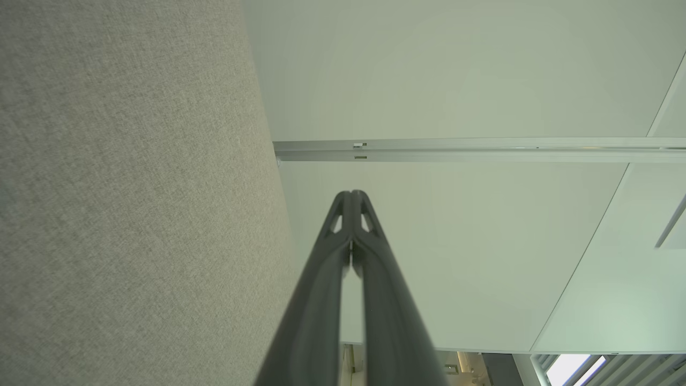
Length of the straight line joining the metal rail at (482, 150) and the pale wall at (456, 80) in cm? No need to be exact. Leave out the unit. 19
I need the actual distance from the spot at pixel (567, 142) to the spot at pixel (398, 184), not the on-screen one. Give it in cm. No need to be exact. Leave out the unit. 41
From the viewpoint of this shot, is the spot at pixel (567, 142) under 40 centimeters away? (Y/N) N.
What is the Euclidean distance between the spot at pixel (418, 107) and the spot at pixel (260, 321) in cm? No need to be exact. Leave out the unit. 54
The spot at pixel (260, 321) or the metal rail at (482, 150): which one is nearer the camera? spot at pixel (260, 321)
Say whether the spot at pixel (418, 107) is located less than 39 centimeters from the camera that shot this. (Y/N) N.
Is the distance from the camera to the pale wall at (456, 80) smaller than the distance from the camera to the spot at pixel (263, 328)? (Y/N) N.
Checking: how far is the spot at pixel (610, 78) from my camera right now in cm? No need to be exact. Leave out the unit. 53
